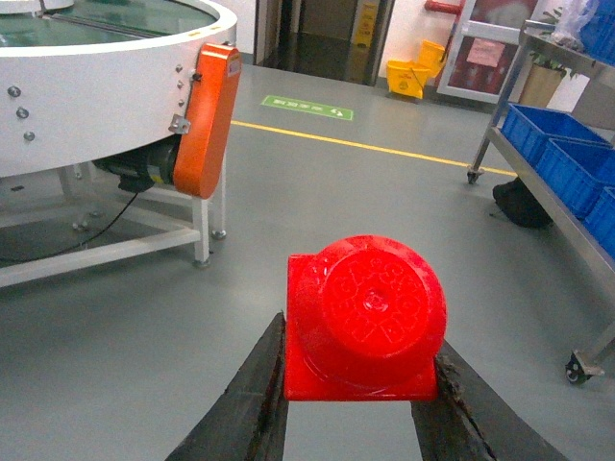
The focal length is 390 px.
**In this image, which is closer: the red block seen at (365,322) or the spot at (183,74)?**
The red block seen at (365,322).

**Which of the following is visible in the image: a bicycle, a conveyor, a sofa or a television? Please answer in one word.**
Conveyor

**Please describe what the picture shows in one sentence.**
The picture shows a red object held at the end of a dark gripper above a grey floor, with a curved white-sided conveyor on the left and a metal table carrying blue bins on the right.

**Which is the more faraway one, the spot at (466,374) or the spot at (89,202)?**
The spot at (89,202).

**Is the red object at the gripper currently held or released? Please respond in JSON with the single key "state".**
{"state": "held"}

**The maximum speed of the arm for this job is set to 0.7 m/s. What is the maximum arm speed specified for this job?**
The maximum arm speed specified for this job is 0.7 m/s.

